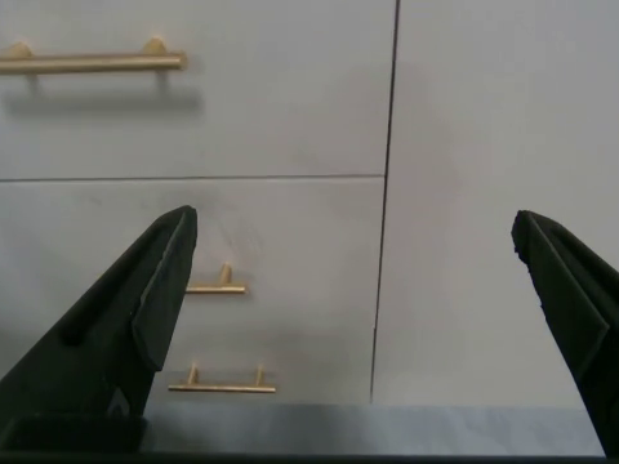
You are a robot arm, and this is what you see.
1. How much distance separates the camera from point 378,112?
30.1 cm.
2. Looking at this photo, what's the depth of point 271,261?
42.6 cm.
3. What's the distance to point 234,123 from the camera position?
31.2 cm.
4. By how much does the camera's distance to point 281,404 exceed its distance to point 350,147?
40.5 cm.
5. How far away from the viewer does point 317,286 sit?
45.7 cm.
6. How far into the scene is point 467,253, counting from the camera?
41.0 cm.
